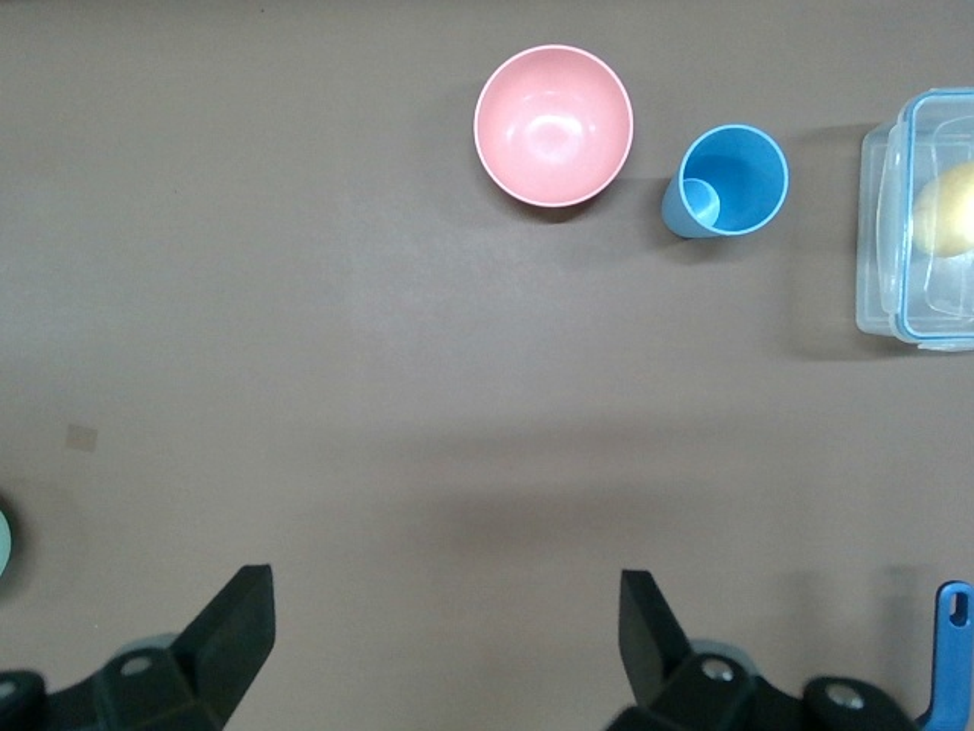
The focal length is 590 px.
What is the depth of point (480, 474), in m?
0.573
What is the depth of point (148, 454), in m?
0.581
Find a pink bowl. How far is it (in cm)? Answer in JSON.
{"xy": [553, 118], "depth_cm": 54.1}
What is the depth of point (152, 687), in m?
0.099
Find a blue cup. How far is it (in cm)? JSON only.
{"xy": [728, 186], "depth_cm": 53.0}
